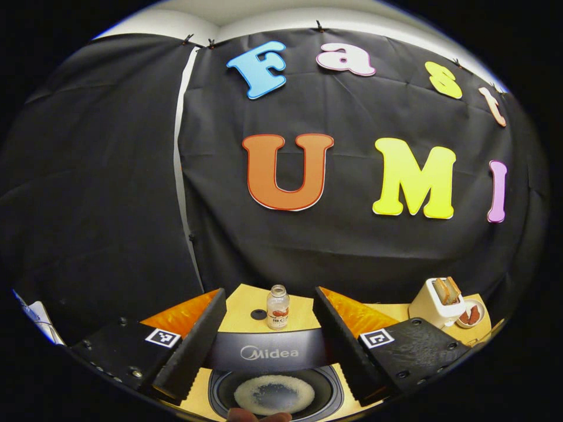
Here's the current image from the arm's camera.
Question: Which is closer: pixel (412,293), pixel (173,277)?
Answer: pixel (412,293)

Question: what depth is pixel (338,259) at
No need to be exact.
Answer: around 25in

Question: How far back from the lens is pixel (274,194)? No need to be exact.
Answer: around 26in

